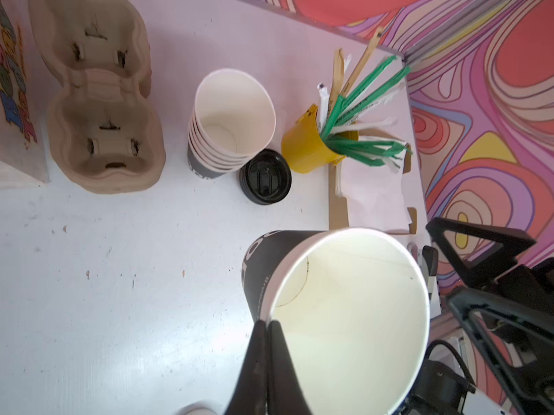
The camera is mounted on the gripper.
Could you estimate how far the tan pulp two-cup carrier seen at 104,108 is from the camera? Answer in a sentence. The tan pulp two-cup carrier seen at 104,108 is at a depth of 10 inches.
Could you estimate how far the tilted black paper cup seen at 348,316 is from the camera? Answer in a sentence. The tilted black paper cup seen at 348,316 is at a depth of 6 inches.
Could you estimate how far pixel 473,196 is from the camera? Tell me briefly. Pixel 473,196 is at a depth of 25 inches.
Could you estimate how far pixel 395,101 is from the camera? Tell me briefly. Pixel 395,101 is at a depth of 27 inches.
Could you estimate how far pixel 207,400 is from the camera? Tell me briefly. Pixel 207,400 is at a depth of 14 inches.
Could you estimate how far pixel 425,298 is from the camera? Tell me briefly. Pixel 425,298 is at a depth of 5 inches.
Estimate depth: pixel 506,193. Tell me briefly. The distance from the camera to pixel 506,193 is 23 inches.
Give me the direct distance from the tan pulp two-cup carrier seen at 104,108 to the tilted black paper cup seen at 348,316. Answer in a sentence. Measured in 3D, the distance from the tan pulp two-cup carrier seen at 104,108 to the tilted black paper cup seen at 348,316 is 13 inches.
